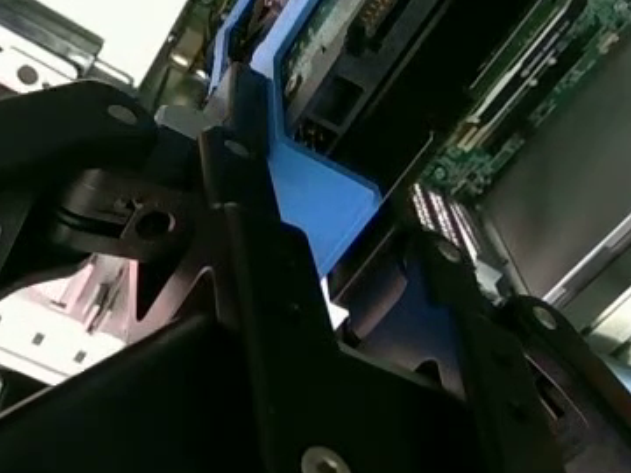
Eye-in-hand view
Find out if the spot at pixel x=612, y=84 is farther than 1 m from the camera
no
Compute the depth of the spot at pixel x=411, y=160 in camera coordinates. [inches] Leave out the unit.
5.3
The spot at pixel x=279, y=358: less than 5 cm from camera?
no
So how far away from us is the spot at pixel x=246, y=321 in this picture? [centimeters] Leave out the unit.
7.8
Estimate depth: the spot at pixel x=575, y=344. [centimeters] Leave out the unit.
12.3
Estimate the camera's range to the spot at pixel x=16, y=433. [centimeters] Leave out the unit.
6.1
